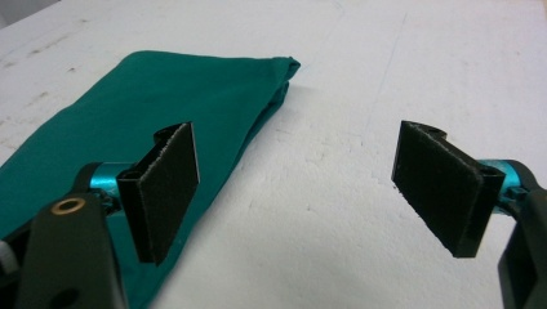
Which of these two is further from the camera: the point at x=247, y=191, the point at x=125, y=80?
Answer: the point at x=125, y=80
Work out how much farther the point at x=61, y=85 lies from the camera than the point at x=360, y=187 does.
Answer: 6.0 in
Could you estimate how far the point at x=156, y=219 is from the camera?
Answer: 3.1 in
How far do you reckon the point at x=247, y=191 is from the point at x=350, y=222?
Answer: 2.7 in
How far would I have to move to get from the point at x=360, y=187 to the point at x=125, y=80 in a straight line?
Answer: 10.3 in
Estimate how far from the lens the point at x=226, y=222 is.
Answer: 7.0 in
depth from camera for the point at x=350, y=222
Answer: 6.5 in
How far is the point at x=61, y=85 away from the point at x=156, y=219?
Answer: 13.7 in
